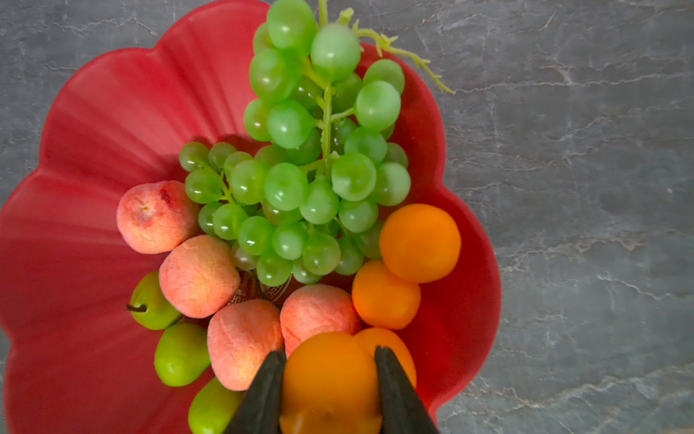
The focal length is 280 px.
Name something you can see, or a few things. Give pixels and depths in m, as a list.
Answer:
- tangerine (329, 381): 0.078 m

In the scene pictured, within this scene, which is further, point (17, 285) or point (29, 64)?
point (29, 64)

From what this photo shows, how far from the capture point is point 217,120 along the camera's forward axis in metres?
0.17

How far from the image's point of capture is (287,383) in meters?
0.08

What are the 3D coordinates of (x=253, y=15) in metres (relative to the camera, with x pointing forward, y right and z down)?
(0.136, -0.048, -0.096)

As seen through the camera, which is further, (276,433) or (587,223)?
(587,223)

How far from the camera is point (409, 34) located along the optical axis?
0.596ft

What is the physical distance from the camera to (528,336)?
167 mm

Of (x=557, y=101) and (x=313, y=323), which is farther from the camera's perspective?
(x=557, y=101)

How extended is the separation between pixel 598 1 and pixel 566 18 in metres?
0.02

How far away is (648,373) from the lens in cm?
16.2

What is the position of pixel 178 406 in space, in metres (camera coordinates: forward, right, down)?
(0.160, -0.099, 0.103)

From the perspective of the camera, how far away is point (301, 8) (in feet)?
0.32

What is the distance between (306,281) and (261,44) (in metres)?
0.10

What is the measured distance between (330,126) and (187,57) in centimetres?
9.5

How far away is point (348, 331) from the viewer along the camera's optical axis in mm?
136

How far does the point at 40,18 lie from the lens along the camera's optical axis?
204 millimetres
